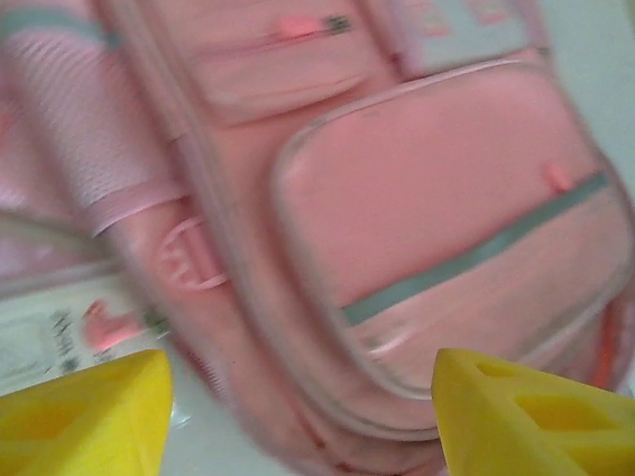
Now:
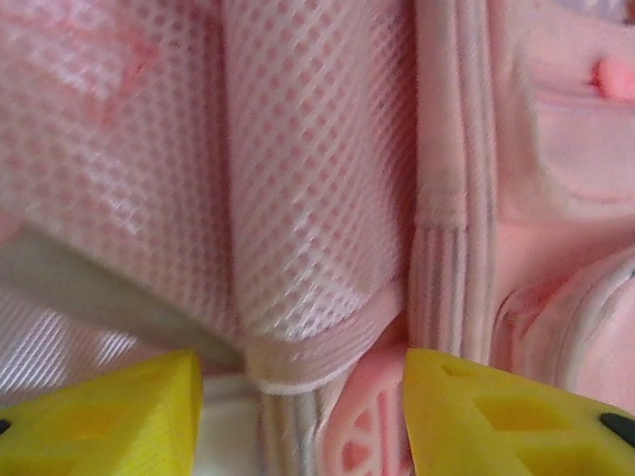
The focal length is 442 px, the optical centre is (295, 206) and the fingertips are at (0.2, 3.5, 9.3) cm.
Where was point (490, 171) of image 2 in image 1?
[184, 105]
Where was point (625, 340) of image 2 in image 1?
[326, 163]
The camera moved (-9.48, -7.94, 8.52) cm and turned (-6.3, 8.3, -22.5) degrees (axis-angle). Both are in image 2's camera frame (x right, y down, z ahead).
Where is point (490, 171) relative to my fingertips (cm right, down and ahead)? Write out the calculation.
Same point in image 1: (184, 105)
Lens distortion: small
With the camera's turn undone = (184, 105) rotated by (6.3, -8.3, 22.5) degrees = (171, -3)
Disparity in x = 171 - 490 = -319 px
Pixels from centre = 171 - 295 = -124 px
Depth = (focal length * move right - pixels from centre * move ahead) / disparity = (442 * (-9.48) - (-124) * 8.52) / (-319) = (-4190.16 - (-1056.48)) / (-319) = -3133.68 / (-319) = 9.8 cm
Right of the camera = (x - centre x) * depth / focal length = (490 - 295) * 9.8 / 442 = 4.3 cm
Down from the camera = (y - centre y) * depth / focal length = (171 - 206) * 9.8 / 442 = -0.8 cm
From the fingertips = (right, down, depth) - fingertips = (4.3, -0.8, 9.8) - (0.2, 3.5, 9.3) = (4.1, -4.3, 0.5) cm
Between the fingers? no
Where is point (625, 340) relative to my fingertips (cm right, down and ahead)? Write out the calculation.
Same point in image 1: (326, 163)
Lens distortion: small
With the camera's turn undone = (326, 163) rotated by (6.3, -8.3, 22.5) degrees = (287, 117)
Disparity in x = 287 - 625 = -338 px
Pixels from centre = 287 - 295 = -8 px
Depth = (focal length * move right - pixels from centre * move ahead) / disparity = (442 * (-9.48) - (-8) * 8.52) / (-338) = (-4190.16 - (-68.16)) / (-338) = -4122 / (-338) = 12.2 cm
Right of the camera = (x - centre x) * depth / focal length = (625 - 295) * 12.2 / 442 = 9.1 cm
Down from the camera = (y - centre y) * depth / focal length = (340 - 206) * 12.2 / 442 = 3.7 cm
From the fingertips = (right, down, depth) - fingertips = (9.1, 3.7, 12.2) - (0.2, 3.5, 9.3) = (8.9, 0.2, 2.9) cm
Between the fingers? no
